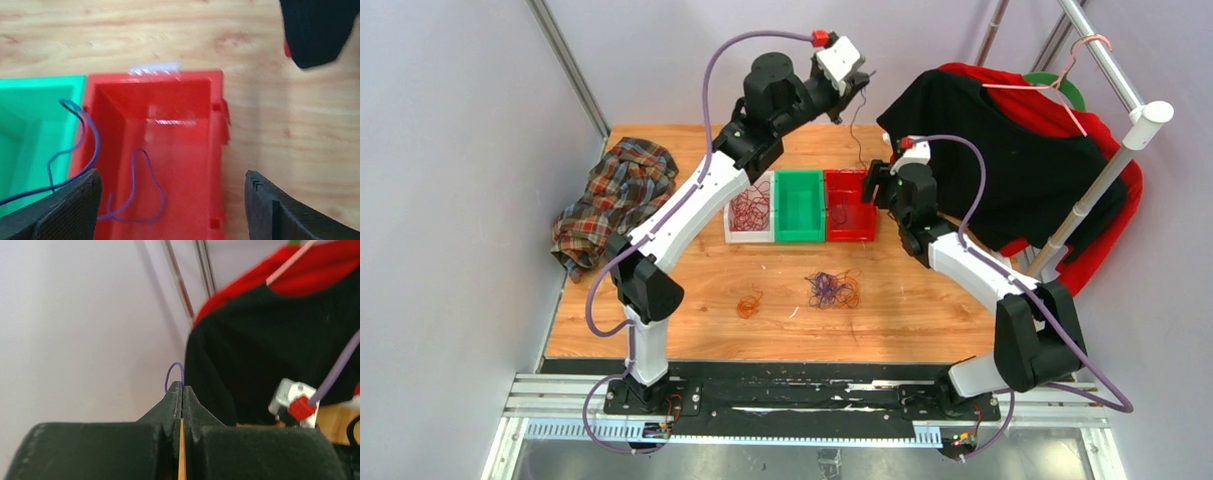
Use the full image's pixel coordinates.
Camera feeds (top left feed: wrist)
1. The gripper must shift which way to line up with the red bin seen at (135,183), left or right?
left
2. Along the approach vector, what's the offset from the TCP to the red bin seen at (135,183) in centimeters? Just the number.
9.7
